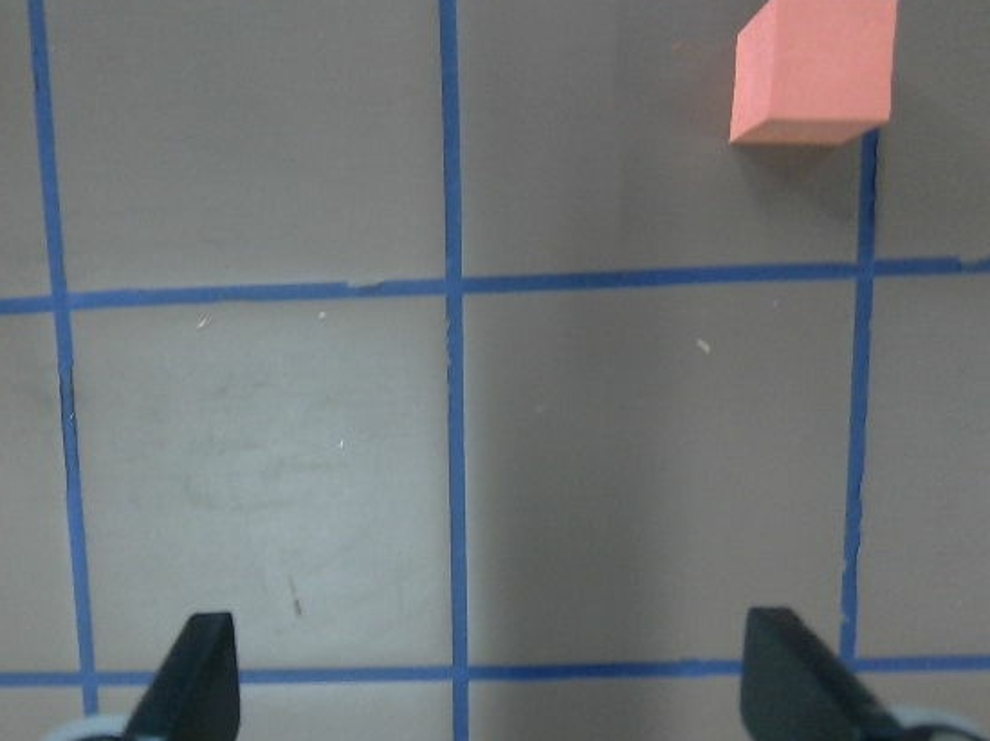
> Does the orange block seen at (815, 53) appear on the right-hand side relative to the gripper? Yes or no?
yes
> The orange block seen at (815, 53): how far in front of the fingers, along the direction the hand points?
Approximately 30.5 cm.
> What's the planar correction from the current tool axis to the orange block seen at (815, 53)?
Right 17.6 cm, up 16.6 cm.
